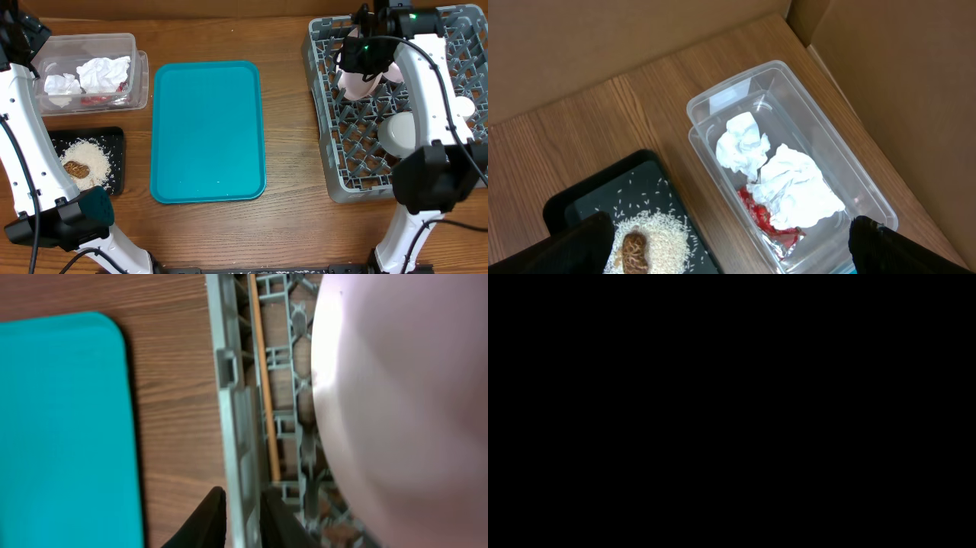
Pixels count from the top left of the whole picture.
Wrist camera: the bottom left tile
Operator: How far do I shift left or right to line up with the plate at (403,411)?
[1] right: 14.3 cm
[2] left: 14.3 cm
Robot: 1
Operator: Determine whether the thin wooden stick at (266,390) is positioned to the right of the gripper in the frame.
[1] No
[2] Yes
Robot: 2
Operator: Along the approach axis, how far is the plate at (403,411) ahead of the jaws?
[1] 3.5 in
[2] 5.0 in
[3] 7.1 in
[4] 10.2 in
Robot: 2
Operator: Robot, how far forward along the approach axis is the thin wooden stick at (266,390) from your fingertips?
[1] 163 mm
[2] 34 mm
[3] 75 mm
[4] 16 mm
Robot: 1
